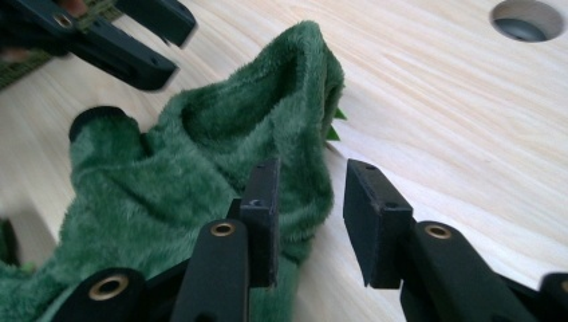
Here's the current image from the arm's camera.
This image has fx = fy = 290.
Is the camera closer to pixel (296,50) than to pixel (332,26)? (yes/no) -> Yes.
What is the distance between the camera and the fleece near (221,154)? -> 170 mm.
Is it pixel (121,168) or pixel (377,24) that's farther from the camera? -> Pixel (377,24).
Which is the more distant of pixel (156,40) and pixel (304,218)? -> Pixel (156,40).
